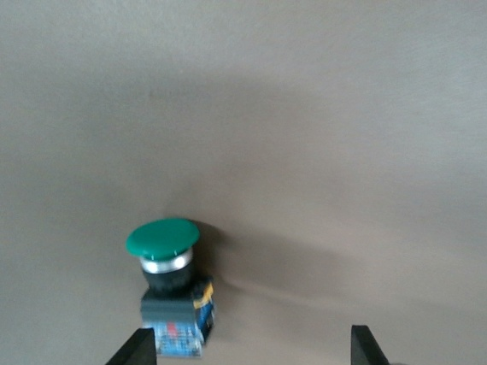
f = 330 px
<question>Whether the green-capped button at (171,282) is to the gripper's right.</question>
<answer>No</answer>
<question>Along the approach axis only, how far from the fingertips to the green-capped button at (171,282), in cm? Roughly is fine. Say it as you would aloud.</question>
<answer>Two centimetres</answer>
<question>For the green-capped button at (171,282), give the up-or-down offset from the gripper's boresight in the wrist image. I need it in cm. Roughly is fine. Say it as you would aloud.</question>
<answer>Up: two centimetres</answer>
